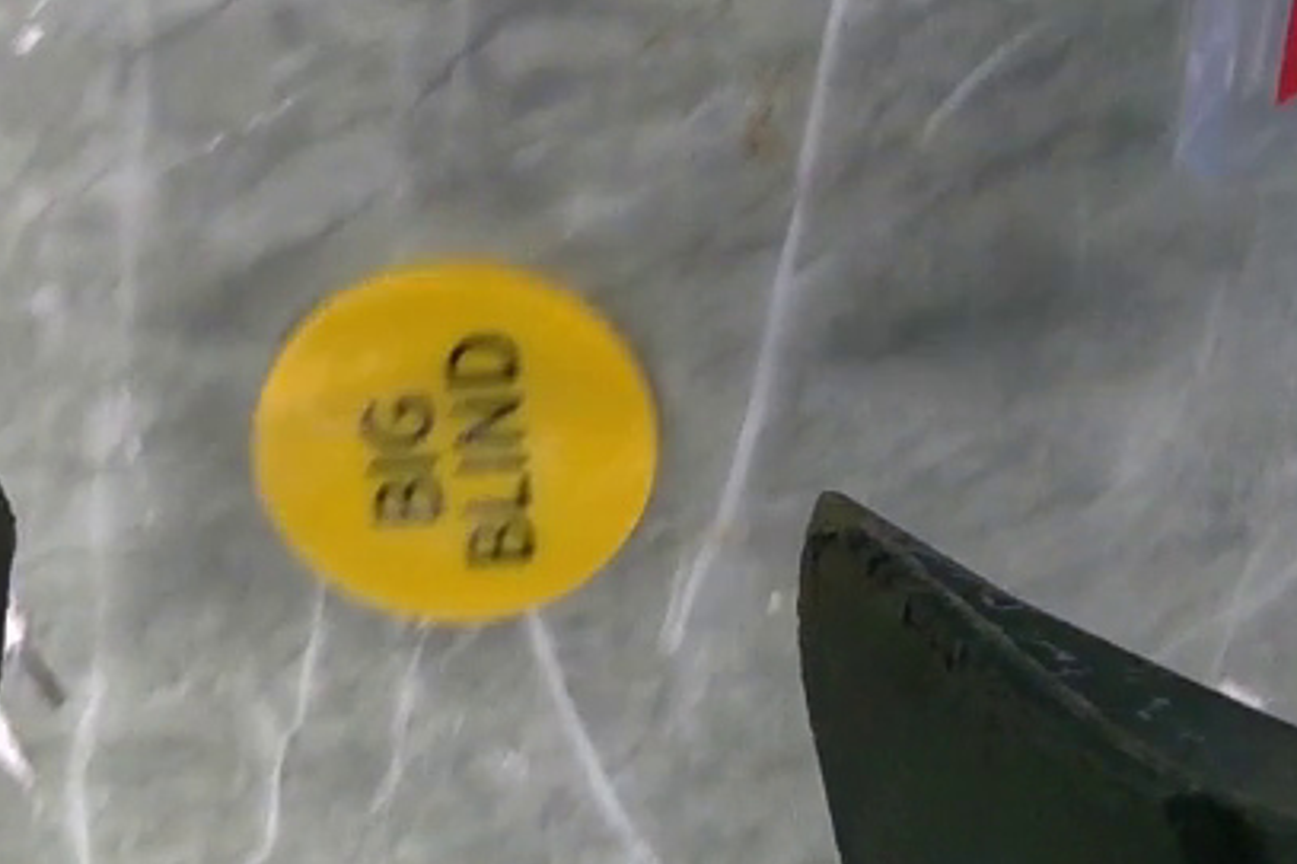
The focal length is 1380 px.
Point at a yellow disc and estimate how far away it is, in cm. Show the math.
Pixel: (450, 435)
Edges: (256, 441), (654, 441)
Apparent size = 654 - 256 = 398 px
True size ≈ 4.9 cm
Distance from the camera = focal length * true size / apparent size = 1380 * 4.9 / 398 = 17.0 cm
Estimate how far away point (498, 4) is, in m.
0.151
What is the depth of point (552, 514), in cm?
17.5
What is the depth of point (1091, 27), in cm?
15.1
